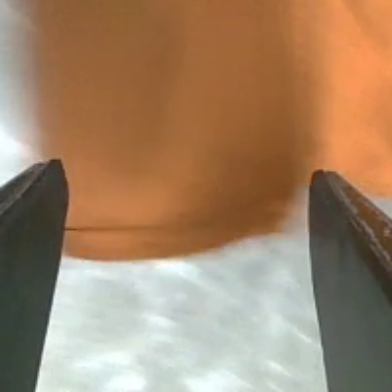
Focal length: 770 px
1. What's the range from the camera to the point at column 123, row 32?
21.6cm
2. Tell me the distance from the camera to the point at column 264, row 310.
27.7cm
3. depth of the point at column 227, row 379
28.7cm
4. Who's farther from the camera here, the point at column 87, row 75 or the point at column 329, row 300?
The point at column 87, row 75
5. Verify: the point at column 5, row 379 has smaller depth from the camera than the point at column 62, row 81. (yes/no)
Yes
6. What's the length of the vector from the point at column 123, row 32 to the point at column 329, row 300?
11.6cm
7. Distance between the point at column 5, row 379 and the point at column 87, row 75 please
12.0cm
